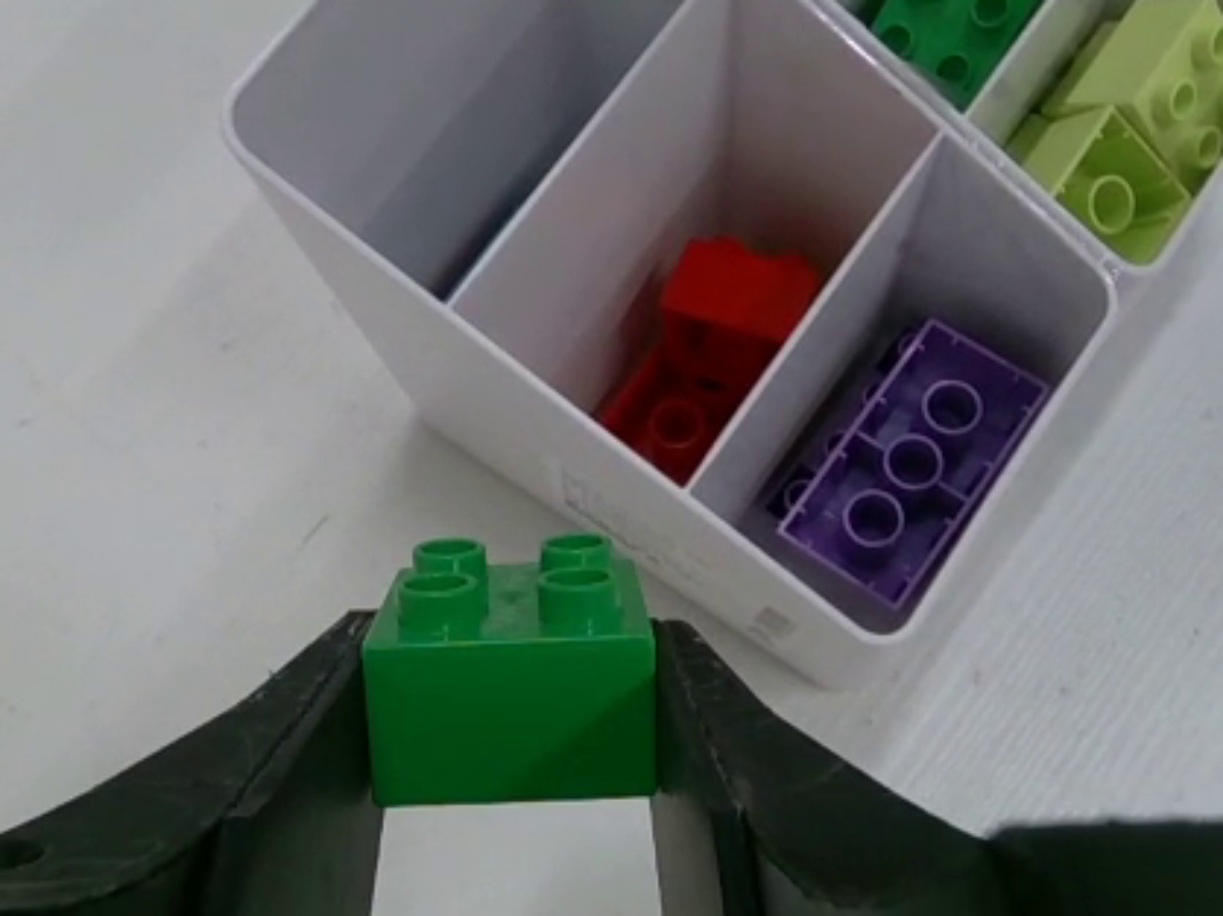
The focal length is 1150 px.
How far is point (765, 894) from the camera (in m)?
0.069
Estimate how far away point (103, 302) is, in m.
0.347
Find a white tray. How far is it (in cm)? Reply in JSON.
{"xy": [381, 267], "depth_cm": 20.0}
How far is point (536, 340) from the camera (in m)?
0.241
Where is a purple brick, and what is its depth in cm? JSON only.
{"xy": [902, 458], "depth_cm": 25.9}
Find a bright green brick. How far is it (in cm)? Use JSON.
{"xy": [510, 665], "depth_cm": 12.2}
